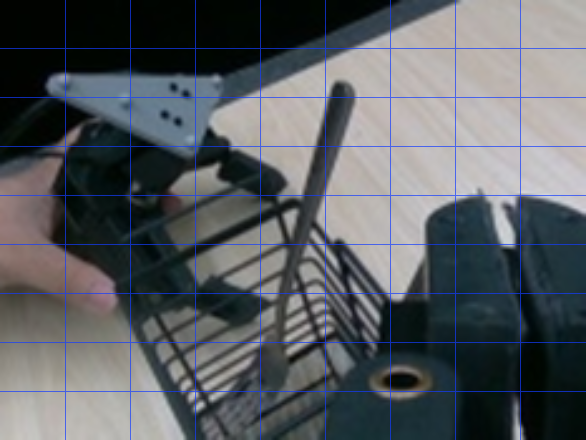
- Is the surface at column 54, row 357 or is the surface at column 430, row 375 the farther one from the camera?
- the surface at column 54, row 357
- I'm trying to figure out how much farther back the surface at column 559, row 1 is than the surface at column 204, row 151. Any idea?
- 114 mm
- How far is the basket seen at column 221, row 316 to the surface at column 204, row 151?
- 107 mm
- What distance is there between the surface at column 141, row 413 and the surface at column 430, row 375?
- 376 mm
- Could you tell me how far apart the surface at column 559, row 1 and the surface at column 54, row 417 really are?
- 470 mm
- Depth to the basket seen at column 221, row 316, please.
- 426 mm
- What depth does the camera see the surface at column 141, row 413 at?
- 425 mm
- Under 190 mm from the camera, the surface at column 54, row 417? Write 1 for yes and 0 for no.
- 0
